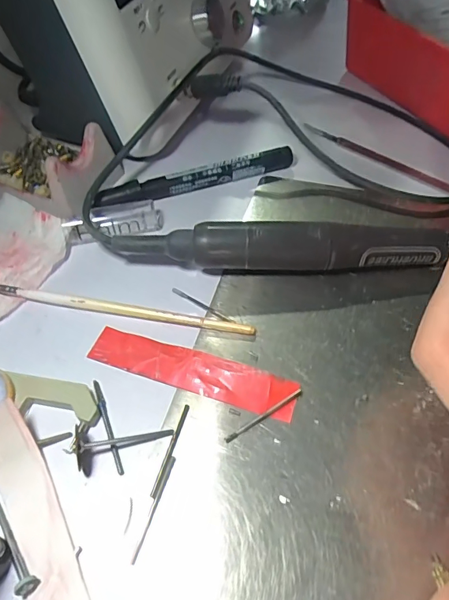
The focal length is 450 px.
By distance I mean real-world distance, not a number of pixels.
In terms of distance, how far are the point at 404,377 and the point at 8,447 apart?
18.8cm

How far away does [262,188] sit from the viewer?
0.319 metres

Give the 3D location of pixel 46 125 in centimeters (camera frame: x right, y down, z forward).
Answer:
(-13.6, -13.3, 34.3)

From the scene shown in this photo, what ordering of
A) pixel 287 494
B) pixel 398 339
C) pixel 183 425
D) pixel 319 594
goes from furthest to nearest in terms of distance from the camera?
pixel 398 339
pixel 183 425
pixel 287 494
pixel 319 594

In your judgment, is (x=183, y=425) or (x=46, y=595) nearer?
(x=46, y=595)

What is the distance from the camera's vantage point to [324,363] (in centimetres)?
22.8

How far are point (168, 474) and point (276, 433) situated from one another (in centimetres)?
5.2

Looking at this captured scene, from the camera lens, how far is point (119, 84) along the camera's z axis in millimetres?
291

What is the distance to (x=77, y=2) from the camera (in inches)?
10.16

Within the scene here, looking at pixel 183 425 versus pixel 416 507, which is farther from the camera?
pixel 183 425

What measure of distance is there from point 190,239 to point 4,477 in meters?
0.147

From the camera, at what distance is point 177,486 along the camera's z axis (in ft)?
0.638

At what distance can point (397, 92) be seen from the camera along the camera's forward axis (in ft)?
1.228

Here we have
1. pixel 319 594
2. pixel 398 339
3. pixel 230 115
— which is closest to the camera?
pixel 319 594

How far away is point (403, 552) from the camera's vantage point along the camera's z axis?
17.6cm

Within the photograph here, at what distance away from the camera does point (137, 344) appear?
240 mm

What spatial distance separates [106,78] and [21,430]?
21.8 cm

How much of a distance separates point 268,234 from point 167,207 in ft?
0.303

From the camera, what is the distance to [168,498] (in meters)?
0.192

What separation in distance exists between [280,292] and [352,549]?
0.434ft

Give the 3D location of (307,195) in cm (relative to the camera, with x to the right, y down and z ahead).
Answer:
(5.8, -7.3, 31.1)

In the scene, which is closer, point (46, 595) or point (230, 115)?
point (46, 595)

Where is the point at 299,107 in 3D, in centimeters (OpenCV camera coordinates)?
(6.4, -16.4, 38.3)
